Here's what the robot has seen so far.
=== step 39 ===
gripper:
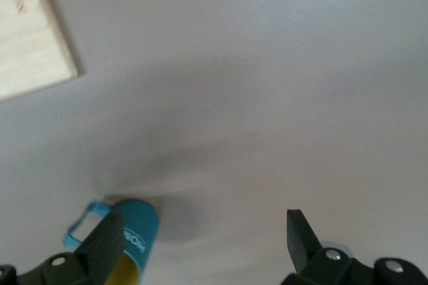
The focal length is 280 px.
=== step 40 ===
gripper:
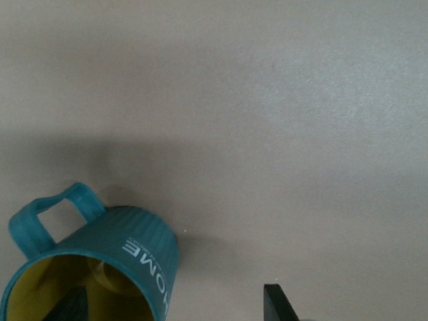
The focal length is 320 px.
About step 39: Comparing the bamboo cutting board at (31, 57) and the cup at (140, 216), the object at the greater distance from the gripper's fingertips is the bamboo cutting board.
